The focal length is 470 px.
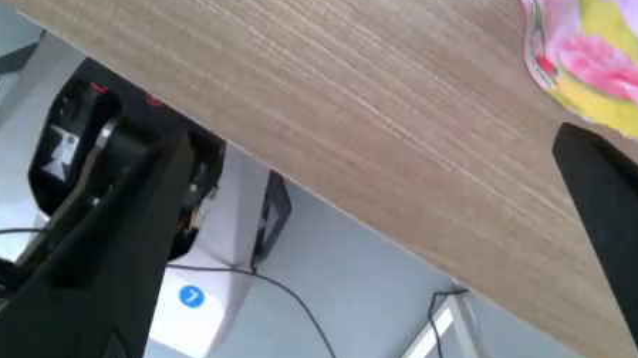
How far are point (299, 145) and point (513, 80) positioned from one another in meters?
0.133

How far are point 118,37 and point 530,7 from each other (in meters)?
0.236

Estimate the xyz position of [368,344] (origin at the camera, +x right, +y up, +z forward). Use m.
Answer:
(0.131, -0.431, 1.229)

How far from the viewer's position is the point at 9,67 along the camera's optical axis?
1.001m

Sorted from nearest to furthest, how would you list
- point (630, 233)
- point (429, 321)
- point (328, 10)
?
1. point (630, 233)
2. point (328, 10)
3. point (429, 321)

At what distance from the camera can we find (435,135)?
0.280 metres

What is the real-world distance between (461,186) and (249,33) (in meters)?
0.158

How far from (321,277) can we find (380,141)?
3.048 feet

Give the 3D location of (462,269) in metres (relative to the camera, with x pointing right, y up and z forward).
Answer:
(0.094, -0.059, 0.303)

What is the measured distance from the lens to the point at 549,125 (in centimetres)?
27.4

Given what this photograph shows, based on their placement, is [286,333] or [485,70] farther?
[286,333]

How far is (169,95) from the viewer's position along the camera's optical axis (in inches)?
11.17

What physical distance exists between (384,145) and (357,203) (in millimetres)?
41

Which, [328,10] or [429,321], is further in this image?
[429,321]

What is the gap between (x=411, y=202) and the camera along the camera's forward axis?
0.293 metres

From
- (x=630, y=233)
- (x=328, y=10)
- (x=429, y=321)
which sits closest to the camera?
(x=630, y=233)

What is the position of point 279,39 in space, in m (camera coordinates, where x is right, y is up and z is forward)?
(-0.023, 0.082, 0.271)

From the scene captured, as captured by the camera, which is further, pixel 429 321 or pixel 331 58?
pixel 429 321

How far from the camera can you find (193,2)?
26.9 cm

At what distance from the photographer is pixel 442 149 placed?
11.11 inches

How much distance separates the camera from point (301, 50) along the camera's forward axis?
272 millimetres

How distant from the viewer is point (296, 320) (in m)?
1.215

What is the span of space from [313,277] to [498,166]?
933 mm
